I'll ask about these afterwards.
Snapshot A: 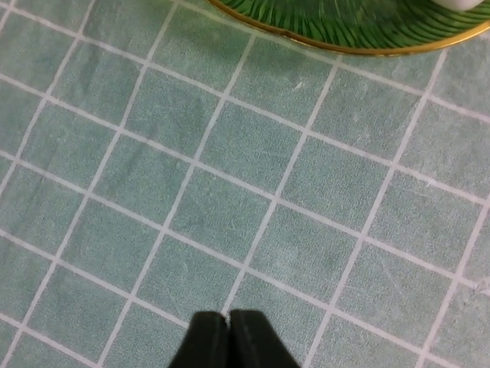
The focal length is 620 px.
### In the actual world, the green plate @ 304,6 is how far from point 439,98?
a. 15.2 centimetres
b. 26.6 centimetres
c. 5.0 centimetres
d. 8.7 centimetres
d. 8.7 centimetres

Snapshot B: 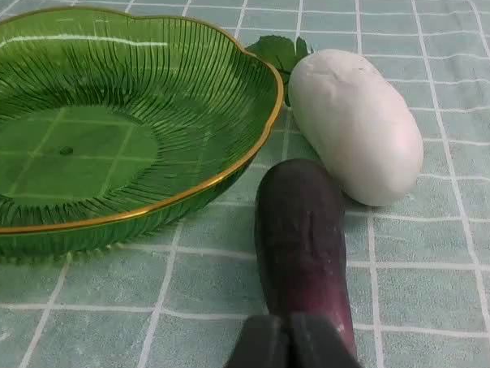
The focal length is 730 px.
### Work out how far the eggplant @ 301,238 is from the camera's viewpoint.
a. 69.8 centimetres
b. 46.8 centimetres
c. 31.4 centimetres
c. 31.4 centimetres

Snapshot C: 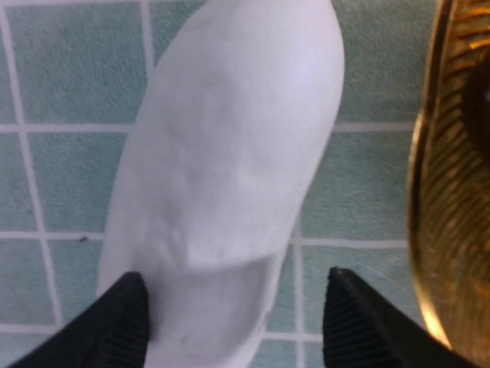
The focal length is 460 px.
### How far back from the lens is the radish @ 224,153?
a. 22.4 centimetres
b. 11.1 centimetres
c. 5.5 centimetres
b. 11.1 centimetres

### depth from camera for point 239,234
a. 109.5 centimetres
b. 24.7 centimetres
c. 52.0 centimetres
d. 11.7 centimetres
d. 11.7 centimetres

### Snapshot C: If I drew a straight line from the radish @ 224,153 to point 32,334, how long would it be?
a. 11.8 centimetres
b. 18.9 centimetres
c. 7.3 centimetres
a. 11.8 centimetres

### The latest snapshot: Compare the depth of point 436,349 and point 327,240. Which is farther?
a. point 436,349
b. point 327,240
b. point 327,240

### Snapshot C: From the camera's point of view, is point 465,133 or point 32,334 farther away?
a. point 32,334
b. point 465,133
a. point 32,334

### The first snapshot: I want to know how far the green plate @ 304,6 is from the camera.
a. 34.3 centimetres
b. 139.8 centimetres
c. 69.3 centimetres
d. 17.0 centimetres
a. 34.3 centimetres

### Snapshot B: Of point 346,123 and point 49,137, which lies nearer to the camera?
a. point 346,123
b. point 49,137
a. point 346,123

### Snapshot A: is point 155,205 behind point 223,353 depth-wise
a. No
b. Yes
b. Yes

